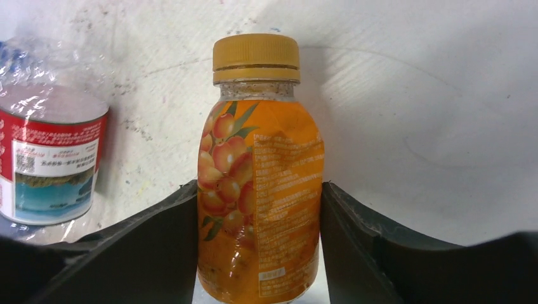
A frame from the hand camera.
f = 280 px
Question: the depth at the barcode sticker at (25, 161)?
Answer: 17.8 cm

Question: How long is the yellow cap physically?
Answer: 3.6 cm

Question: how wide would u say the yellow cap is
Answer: 1.8 cm

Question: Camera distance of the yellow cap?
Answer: 10.8 cm

